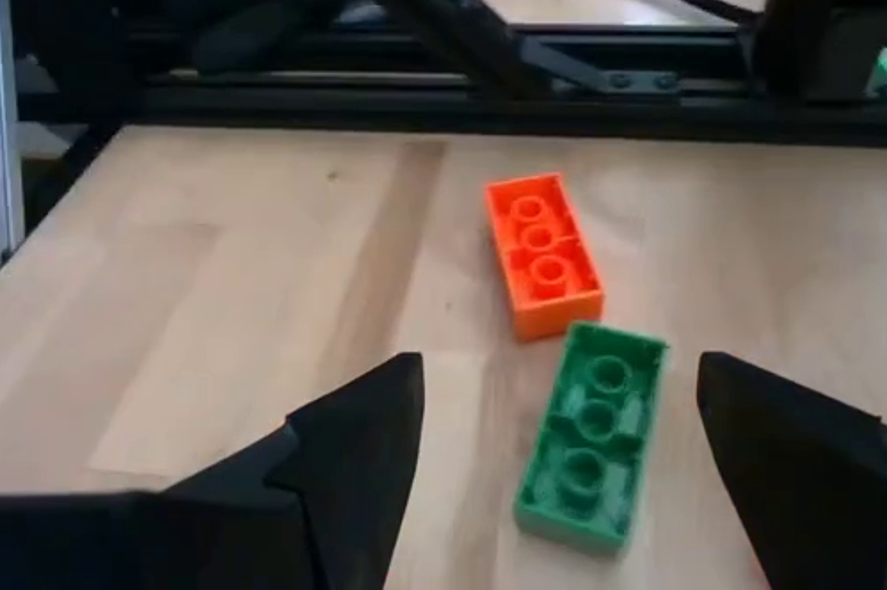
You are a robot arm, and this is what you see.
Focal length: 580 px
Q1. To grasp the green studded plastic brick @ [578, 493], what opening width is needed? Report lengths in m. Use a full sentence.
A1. The width of the green studded plastic brick @ [578, 493] is 0.032 metres.

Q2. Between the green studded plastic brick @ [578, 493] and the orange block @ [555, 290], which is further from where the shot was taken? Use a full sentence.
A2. Given the orange block @ [555, 290] and the green studded plastic brick @ [578, 493], the farther one from the lens is the orange block.

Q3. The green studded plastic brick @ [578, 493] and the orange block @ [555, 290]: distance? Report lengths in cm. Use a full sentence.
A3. Measured point to point, the green studded plastic brick @ [578, 493] and the orange block @ [555, 290] are 7.0 centimetres apart.

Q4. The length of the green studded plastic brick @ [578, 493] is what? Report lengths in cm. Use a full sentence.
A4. The actual length of the green studded plastic brick @ [578, 493] is close to 6.6 centimetres.

